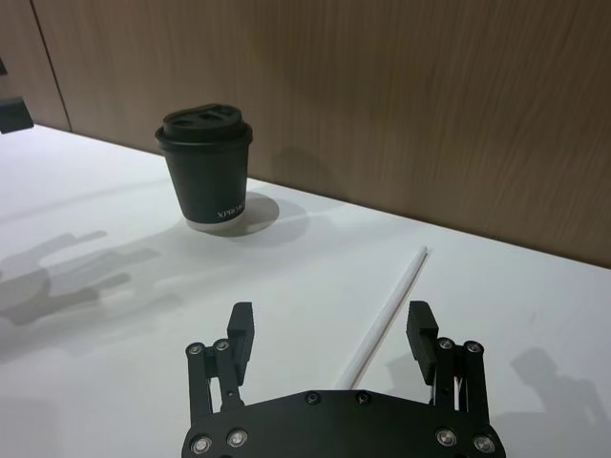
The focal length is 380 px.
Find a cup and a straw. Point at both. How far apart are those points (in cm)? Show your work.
Cup: pixel (208, 171), depth ≈ 33.2 cm
Straw: pixel (389, 305), depth ≈ 30.2 cm
Gap in the image plane ≈ 19.1 cm
Depth gap = 33.2 - 30.2 = 3.0 cm
Total distance = sqrt(gap in the image plane^2 + depth gap^2) = sqrt(19.1^2 + 3.0^2) = 19.3 cm
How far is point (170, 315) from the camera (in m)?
0.285
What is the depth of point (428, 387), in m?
0.243
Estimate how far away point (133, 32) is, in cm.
45.6
